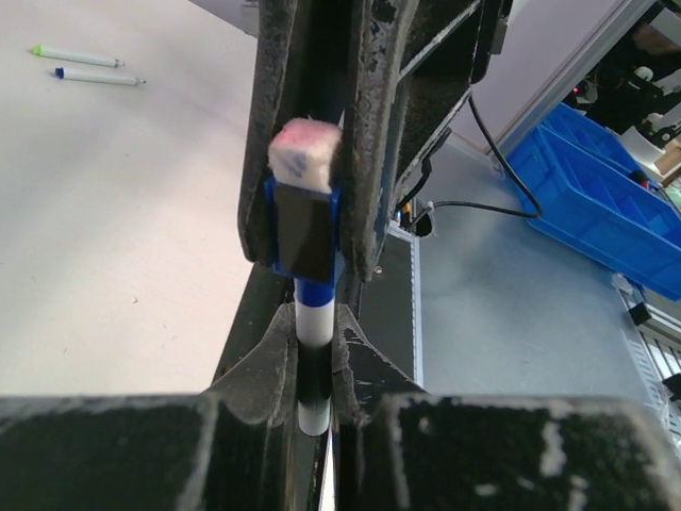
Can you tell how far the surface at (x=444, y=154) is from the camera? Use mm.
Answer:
746 mm
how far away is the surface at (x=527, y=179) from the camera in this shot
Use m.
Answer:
0.757 m
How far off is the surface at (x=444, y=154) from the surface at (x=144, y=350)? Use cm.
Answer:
58.5 cm
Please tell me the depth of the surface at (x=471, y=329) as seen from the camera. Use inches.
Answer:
19.0 in
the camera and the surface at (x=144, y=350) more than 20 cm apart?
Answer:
yes
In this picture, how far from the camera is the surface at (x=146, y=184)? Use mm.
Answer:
391 mm
